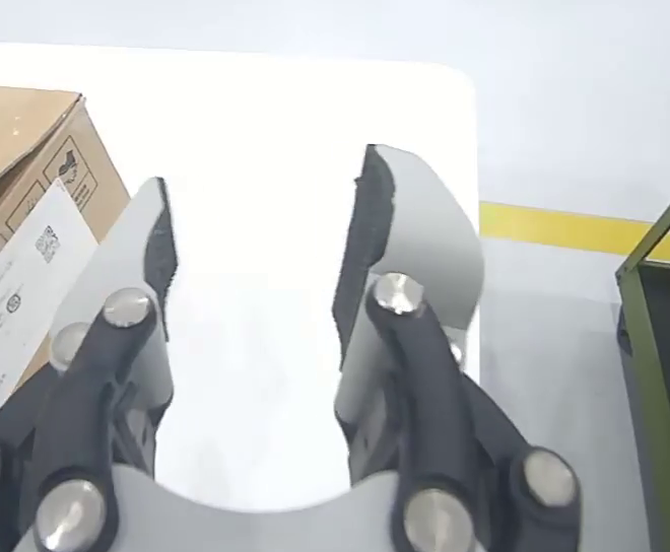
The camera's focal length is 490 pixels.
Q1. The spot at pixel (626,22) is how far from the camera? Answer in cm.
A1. Approx. 161.9 centimeters

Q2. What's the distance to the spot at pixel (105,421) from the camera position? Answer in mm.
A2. Approx. 70 millimeters

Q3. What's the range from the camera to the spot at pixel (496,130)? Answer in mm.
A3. Approx. 1359 millimeters

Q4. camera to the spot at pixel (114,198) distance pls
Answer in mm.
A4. Approx. 341 millimeters

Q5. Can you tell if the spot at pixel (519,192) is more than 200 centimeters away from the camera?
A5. Nope

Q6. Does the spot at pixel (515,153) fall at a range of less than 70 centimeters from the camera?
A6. Nope

